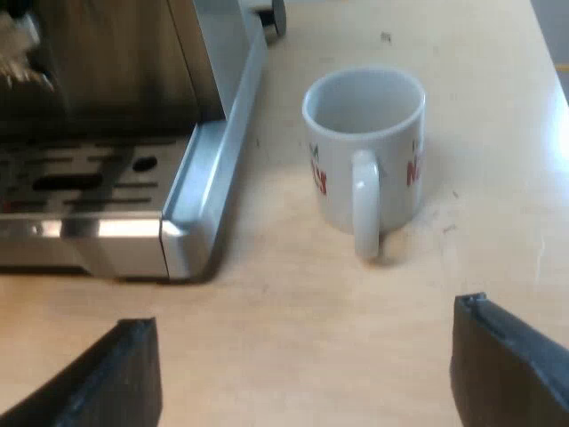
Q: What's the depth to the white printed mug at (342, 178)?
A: 36.0 cm.
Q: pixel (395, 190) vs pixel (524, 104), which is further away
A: Pixel (524, 104).
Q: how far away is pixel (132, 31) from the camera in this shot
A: 39.5 cm.
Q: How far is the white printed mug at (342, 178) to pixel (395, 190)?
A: 3.9 cm.
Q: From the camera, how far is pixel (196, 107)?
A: 43.6 cm.
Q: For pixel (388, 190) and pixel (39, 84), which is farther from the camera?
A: Pixel (39, 84).
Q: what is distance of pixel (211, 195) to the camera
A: 38.7 cm.
